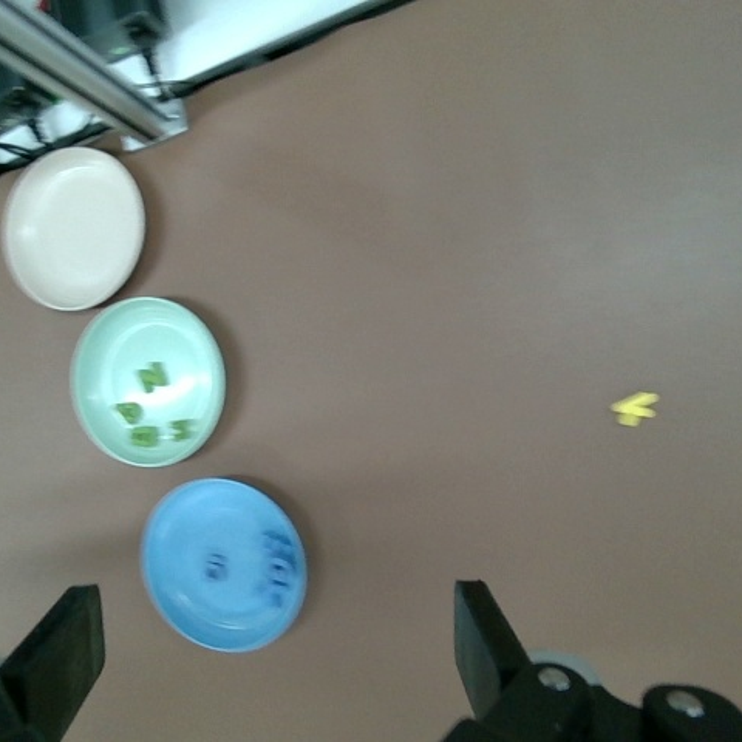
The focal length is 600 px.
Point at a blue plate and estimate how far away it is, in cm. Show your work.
Pixel: (221, 552)
Opposite edges: (223, 479), (223, 651)
Apparent size = 651 − 479 = 172 px
Real size ≈ 19.5 cm
Distance from the camera = focal length × real size ÷ apparent size = 600 × 19.5 ÷ 172 = 68.0 cm
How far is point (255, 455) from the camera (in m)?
0.687
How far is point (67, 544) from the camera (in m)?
0.767
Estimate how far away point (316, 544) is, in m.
0.669
